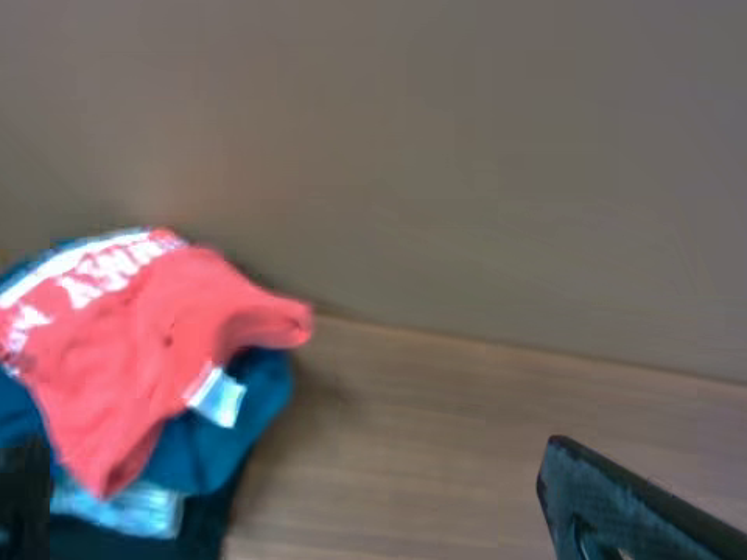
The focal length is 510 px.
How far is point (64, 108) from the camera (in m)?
0.429
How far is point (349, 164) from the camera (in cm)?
42.4
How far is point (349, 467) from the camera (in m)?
0.462
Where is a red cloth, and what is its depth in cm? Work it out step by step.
Pixel: (134, 311)
Edge pixels: (39, 407), (223, 260)
Size in the image = sqrt((223 - 39)^2 + (407 - 260)^2) = 236 px
Actual size: about 17.8 cm
Depth = focal length * actual size / size in the image = 510 * 17.8 / 236 = 38.5 cm
